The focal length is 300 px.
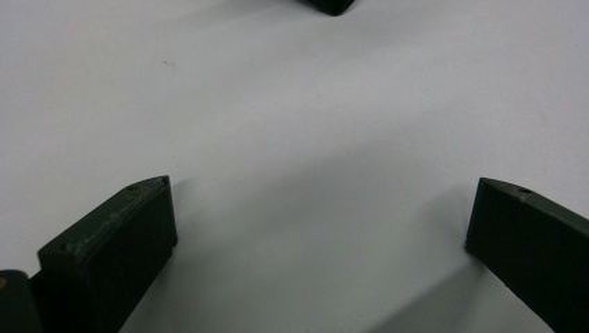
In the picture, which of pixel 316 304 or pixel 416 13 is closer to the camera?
pixel 316 304

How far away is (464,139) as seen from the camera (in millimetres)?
117

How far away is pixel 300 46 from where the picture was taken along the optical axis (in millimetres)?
139

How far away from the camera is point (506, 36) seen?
140 millimetres

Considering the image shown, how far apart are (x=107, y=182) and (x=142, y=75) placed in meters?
0.051

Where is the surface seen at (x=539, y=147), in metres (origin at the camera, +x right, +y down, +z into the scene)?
(0.095, -0.007, 0.115)

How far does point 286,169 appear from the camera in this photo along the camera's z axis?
11.3 centimetres

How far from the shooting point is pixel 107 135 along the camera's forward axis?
120 millimetres

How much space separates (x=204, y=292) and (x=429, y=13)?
15.9cm

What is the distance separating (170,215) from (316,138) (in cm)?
6.0

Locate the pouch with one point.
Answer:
(327, 4)

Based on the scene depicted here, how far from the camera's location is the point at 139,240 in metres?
0.070

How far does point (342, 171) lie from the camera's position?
11.2 centimetres

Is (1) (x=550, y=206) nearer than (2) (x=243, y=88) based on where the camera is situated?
Yes

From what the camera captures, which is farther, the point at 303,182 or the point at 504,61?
the point at 504,61

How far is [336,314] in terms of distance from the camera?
92 mm

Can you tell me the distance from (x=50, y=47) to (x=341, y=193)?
14.9cm

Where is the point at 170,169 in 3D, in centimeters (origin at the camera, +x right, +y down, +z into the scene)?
(-4.7, 0.1, 11.3)
